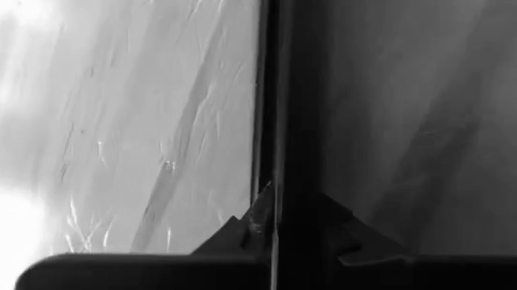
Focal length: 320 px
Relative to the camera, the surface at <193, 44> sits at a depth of 13.7 centimeters.
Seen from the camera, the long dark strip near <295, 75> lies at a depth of 10.1 centimeters.
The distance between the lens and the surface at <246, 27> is 12.4 centimeters.
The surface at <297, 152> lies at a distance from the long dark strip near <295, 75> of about 2.4 centimeters.
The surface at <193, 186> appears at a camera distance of 13.5 centimeters.
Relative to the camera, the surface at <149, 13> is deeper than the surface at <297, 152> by 5.3 centimeters.
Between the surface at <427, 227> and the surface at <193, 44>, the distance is 11.3 centimeters.
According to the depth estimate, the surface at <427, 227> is 9.3 centimeters from the camera.
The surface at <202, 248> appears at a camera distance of 6.2 centimeters.
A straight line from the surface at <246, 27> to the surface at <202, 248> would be 9.2 centimeters long.
